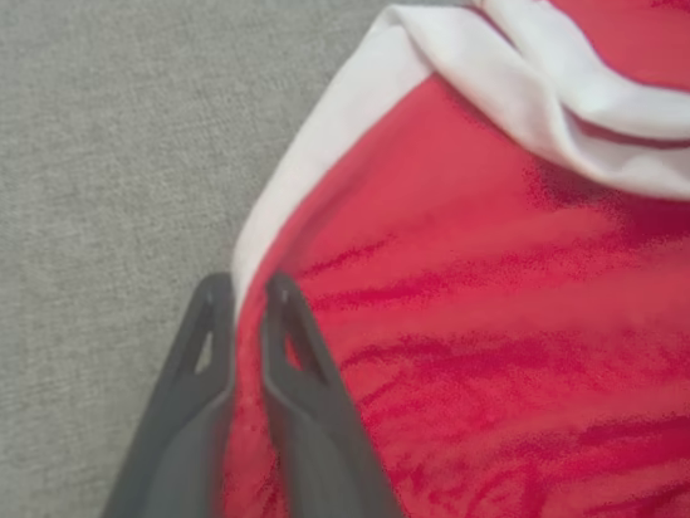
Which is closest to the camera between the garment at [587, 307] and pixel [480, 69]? The garment at [587, 307] is in front.
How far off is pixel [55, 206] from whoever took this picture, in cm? 13.3 centimetres, roughly.
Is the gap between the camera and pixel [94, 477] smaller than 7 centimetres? No.
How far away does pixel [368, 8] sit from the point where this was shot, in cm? Close to 17.6 centimetres.
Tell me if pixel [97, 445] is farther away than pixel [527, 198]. No.
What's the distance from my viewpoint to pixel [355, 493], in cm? Approximately 6.5 centimetres.
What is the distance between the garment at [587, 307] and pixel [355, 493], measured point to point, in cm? About 7.3 centimetres, straight-line.
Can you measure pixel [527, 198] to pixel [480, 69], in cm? That's roughly 3.1 centimetres.
